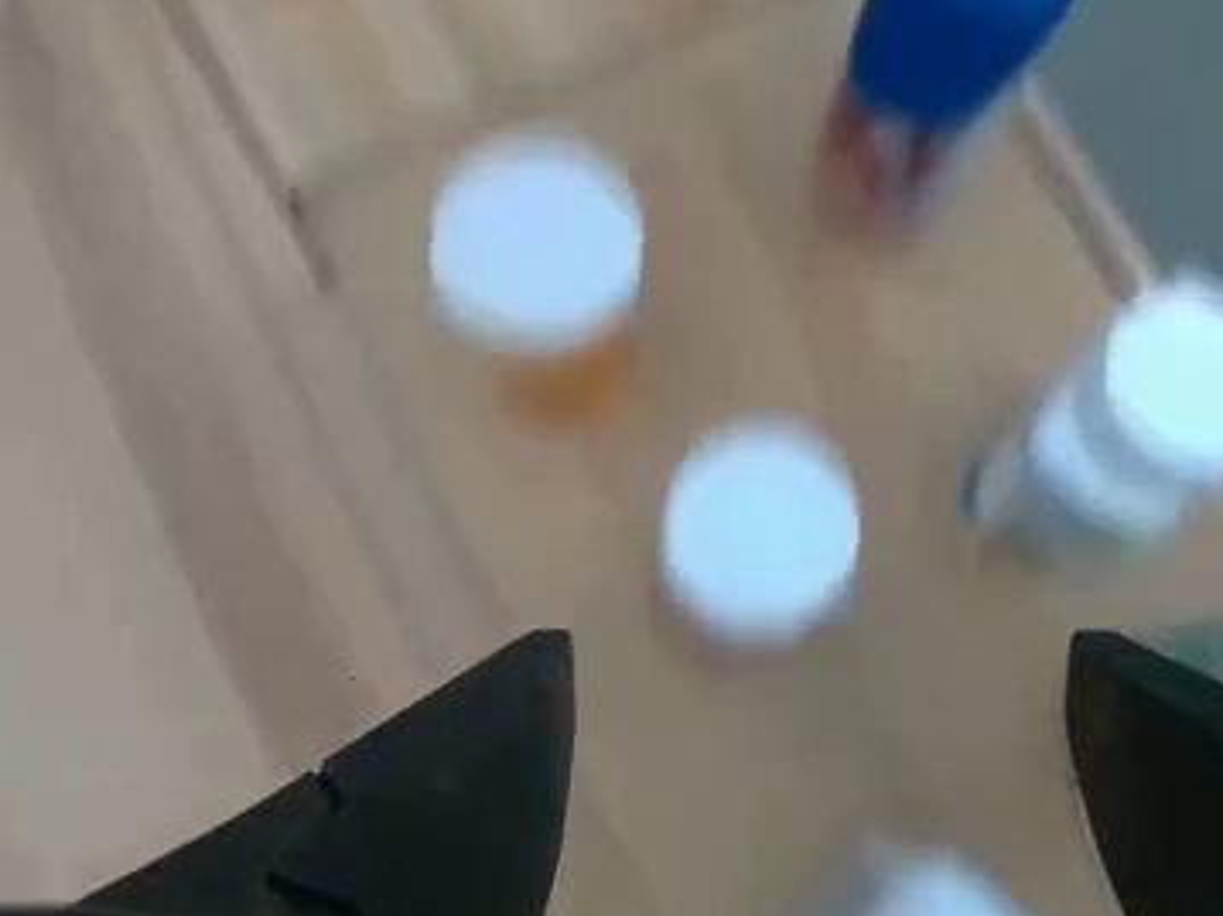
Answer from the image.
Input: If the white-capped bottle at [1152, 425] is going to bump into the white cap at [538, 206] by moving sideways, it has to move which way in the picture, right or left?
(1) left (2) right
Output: (1) left
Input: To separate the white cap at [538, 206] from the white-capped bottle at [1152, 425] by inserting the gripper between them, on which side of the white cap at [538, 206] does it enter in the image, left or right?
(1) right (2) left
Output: (1) right
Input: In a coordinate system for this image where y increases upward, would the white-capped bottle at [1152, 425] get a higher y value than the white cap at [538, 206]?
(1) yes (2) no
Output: (2) no
